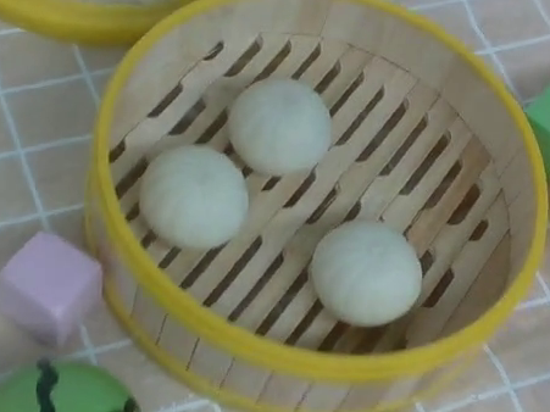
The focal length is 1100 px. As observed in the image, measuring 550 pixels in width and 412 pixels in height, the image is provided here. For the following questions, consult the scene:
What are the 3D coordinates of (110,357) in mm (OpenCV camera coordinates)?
(-77, 71, 509)

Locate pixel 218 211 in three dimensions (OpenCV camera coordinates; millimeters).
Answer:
(-26, 2, 499)

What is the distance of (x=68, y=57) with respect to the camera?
59.5 cm

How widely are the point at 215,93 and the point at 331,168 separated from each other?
7.2cm

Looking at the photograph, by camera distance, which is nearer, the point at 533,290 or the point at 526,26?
the point at 533,290

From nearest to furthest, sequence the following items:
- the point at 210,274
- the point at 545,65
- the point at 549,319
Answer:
the point at 210,274 → the point at 549,319 → the point at 545,65

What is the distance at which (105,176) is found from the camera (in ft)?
1.595

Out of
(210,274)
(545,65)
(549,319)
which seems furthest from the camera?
(545,65)

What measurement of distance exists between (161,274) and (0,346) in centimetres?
9.3

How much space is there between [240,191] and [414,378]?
115 mm

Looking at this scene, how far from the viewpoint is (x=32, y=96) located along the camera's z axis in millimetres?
577

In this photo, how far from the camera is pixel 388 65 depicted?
599mm

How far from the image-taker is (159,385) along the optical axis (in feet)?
1.669

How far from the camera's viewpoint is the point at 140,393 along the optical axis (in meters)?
0.504

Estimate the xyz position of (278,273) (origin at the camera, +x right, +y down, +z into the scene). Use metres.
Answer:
(0.002, 0.032, 0.525)

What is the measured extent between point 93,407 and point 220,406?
10.1 centimetres

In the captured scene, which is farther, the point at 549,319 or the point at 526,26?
the point at 526,26

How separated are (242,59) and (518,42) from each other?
184mm

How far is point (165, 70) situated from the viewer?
55.7 cm

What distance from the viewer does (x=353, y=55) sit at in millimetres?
603

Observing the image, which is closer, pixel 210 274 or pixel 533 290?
pixel 210 274

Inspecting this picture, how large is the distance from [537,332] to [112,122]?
9.42 inches

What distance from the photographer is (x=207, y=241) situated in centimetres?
50.3
